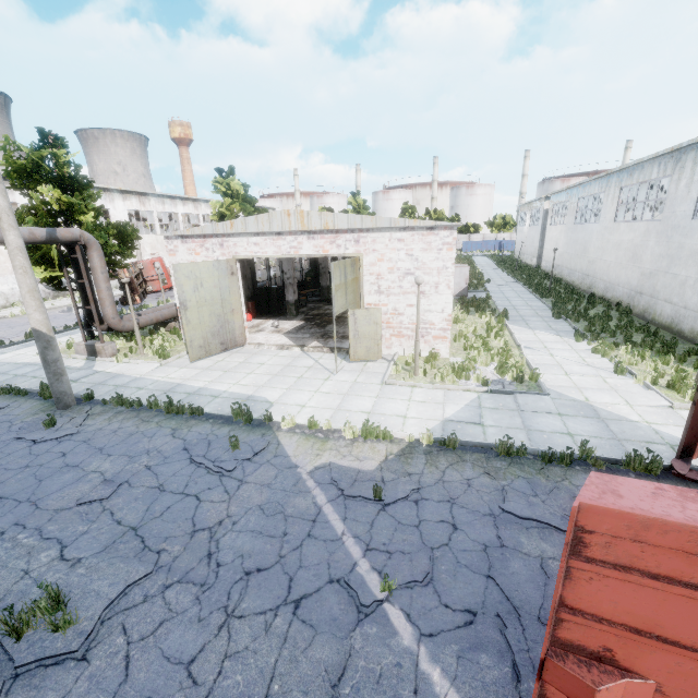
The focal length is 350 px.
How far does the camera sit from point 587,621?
98.2 inches

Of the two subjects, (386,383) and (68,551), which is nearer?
(68,551)

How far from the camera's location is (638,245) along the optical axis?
1914 cm

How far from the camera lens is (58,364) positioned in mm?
10352

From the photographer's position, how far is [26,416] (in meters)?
10.4

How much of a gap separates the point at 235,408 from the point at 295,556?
504 centimetres

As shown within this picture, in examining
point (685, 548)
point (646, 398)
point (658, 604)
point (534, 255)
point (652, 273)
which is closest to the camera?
point (685, 548)

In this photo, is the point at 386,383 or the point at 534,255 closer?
the point at 386,383

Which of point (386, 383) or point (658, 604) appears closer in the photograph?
point (658, 604)

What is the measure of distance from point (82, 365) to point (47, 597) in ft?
38.9

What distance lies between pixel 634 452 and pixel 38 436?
14.1 m

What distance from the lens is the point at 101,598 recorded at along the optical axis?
16.2ft

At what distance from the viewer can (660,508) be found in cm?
217

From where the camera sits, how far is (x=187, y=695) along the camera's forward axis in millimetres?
3902

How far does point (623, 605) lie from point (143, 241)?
47.0 m

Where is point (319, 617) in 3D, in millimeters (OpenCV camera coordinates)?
(-399, 3578, 4645)

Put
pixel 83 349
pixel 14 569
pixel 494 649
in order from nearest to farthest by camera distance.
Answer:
pixel 494 649
pixel 14 569
pixel 83 349

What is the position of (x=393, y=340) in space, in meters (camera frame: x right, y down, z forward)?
(1.81, -0.33, 14.27)

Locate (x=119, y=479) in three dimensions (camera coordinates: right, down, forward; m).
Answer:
(-4.92, 2.79, 7.47)

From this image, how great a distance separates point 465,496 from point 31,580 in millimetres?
7198

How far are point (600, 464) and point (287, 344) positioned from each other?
12.2 metres

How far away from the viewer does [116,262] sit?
17188 millimetres

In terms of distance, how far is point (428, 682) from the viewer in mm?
3945
